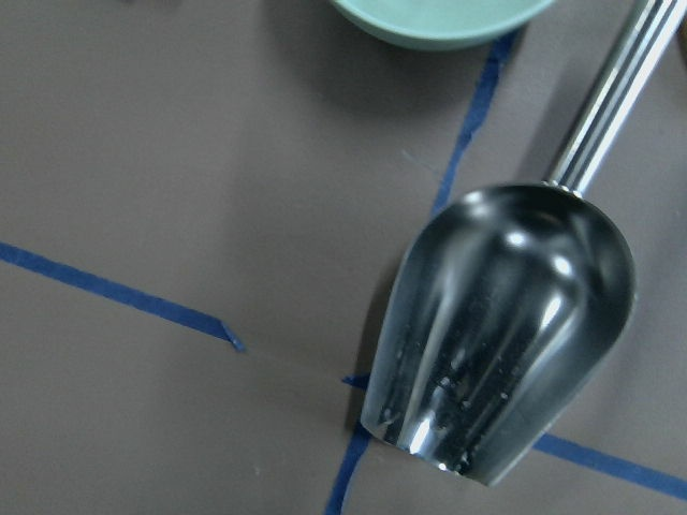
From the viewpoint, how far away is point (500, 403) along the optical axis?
0.230m

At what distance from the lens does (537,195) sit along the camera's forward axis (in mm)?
216

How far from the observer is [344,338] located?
259 mm

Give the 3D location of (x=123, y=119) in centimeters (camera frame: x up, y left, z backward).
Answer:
(7.3, 11.9, -26.6)

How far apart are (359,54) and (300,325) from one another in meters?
0.144

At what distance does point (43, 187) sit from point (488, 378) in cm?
25.3

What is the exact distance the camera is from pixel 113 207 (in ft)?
0.877

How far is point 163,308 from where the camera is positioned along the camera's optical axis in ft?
0.875

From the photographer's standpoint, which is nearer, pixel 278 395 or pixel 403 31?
pixel 403 31

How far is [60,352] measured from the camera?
0.890 ft

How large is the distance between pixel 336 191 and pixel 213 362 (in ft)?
0.367

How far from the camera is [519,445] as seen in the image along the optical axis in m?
0.230

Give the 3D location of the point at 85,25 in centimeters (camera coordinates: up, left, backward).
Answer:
(12.5, 14.0, -26.7)

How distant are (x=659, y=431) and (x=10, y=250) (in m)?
0.354

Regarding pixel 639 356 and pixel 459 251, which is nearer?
pixel 459 251

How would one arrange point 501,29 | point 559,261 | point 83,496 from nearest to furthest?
point 501,29, point 559,261, point 83,496

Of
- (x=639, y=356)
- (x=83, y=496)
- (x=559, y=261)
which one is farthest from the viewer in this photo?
(x=83, y=496)

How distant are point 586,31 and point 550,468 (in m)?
0.221

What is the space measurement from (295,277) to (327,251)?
0.071 feet

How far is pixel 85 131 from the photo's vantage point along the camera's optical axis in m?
0.268

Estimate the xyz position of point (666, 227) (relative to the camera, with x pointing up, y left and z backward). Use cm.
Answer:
(1.4, -16.0, -24.6)

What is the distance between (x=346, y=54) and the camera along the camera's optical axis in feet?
0.843
